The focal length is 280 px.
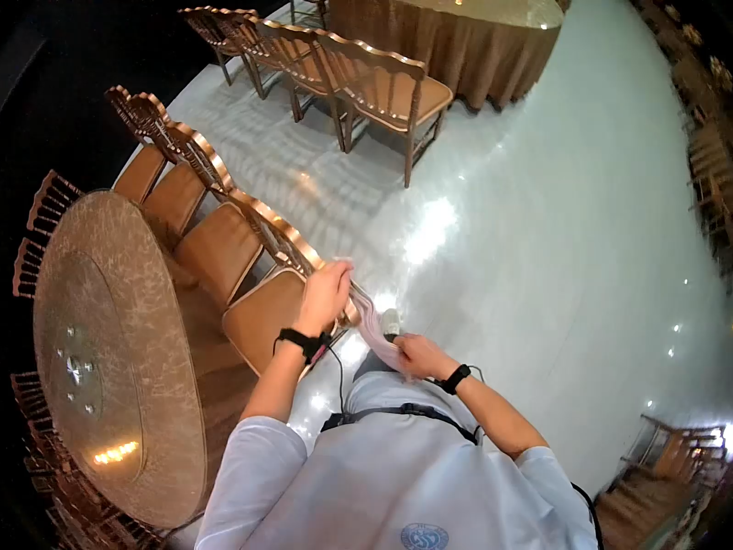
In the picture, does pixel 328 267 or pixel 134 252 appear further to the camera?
pixel 134 252

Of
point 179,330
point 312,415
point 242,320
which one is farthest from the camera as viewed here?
point 312,415

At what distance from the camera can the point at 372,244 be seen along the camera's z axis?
1.481 meters

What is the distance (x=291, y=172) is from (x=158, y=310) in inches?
43.04

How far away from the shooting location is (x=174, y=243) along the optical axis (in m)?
1.081

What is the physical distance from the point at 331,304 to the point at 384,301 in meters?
0.997

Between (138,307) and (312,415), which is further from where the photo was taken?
(312,415)

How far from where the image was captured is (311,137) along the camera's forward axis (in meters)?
1.538

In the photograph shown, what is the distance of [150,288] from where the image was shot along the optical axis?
2.292 feet

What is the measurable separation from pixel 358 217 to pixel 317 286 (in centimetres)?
108.7

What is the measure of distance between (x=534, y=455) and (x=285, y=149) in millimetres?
1741

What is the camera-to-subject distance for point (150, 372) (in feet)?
2.160

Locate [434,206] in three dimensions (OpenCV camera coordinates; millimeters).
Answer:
(379, -382, 1519)

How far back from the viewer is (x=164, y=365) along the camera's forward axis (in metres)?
0.658

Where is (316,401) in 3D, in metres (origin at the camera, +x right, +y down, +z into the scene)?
(-0.263, 0.668, 1.374)

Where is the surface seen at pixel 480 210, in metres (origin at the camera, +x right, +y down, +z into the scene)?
(0.643, -0.362, 1.474)

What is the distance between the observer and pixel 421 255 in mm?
1479

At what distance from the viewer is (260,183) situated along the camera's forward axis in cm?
149.2

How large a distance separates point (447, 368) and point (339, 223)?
115.9 cm

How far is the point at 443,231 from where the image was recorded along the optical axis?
148.7 centimetres

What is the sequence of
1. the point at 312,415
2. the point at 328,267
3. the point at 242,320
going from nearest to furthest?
the point at 328,267 < the point at 242,320 < the point at 312,415

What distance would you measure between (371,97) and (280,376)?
1.039 meters
